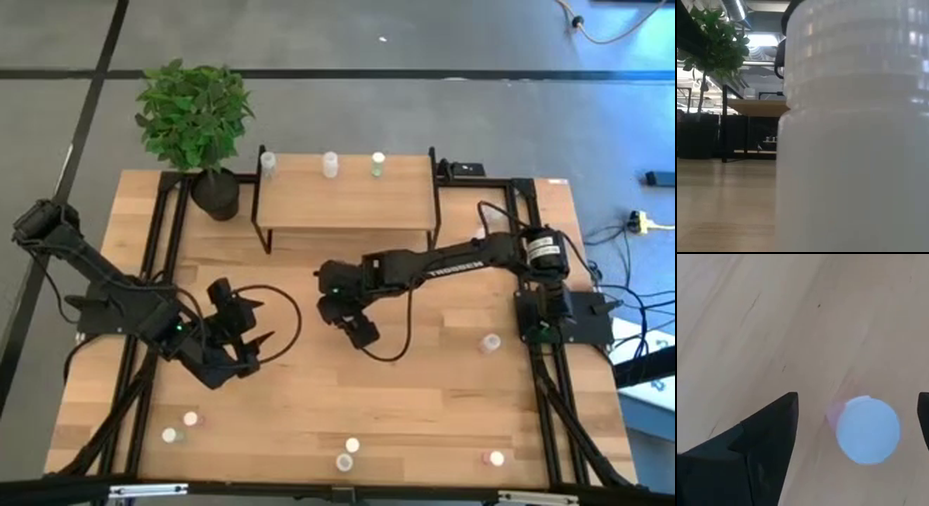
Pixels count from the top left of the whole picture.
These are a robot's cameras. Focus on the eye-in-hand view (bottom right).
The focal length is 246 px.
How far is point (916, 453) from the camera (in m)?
0.16
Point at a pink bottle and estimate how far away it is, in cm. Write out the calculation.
Location: (867, 428)
Opposite edges: (854, 397), (880, 462)
Size in the image = sqrt((880 - 854)**2 + (462 - 397)**2) = 70 px
Physical size ~ 2.8 cm
Depth = focal length * physical size / size in the image = 246 * 2.8 / 70 = 9.8 cm
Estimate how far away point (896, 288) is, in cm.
17.3
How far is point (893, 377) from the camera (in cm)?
16.6
